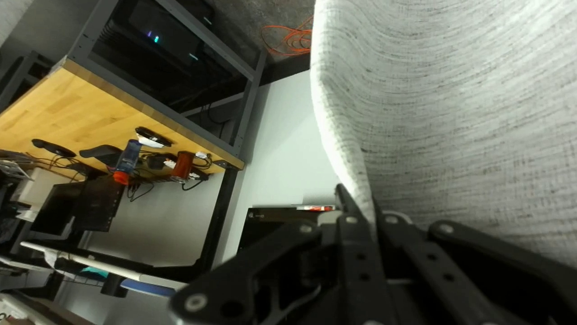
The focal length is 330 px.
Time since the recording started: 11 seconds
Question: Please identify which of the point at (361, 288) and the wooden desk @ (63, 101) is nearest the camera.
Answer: the point at (361, 288)

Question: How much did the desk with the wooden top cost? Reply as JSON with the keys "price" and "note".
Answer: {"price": null, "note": "The photo can't show what the desk cost."}

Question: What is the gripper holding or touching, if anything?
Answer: A light grey cloth

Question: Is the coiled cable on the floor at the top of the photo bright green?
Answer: No, the coiled cable on the floor is orange.

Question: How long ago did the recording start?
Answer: 11 seconds ago

